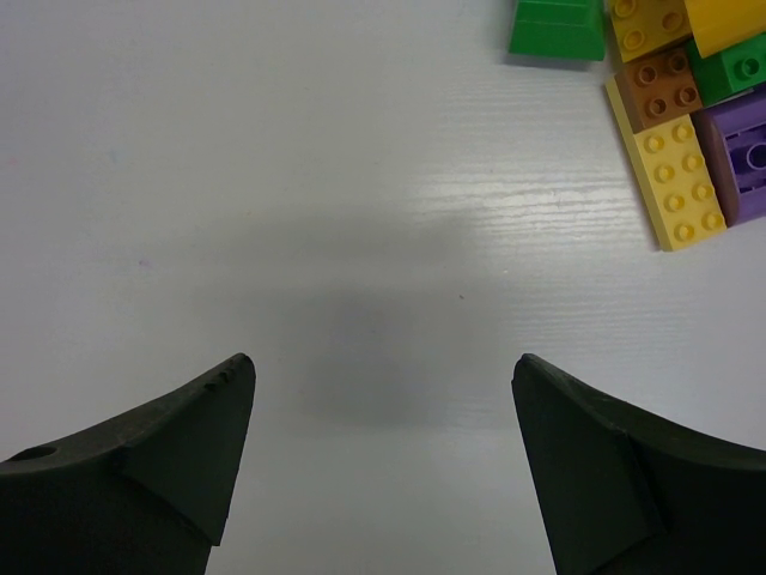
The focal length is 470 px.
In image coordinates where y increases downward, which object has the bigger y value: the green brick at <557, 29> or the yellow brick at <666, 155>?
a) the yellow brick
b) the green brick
a
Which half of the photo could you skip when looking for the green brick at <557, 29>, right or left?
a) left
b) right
a
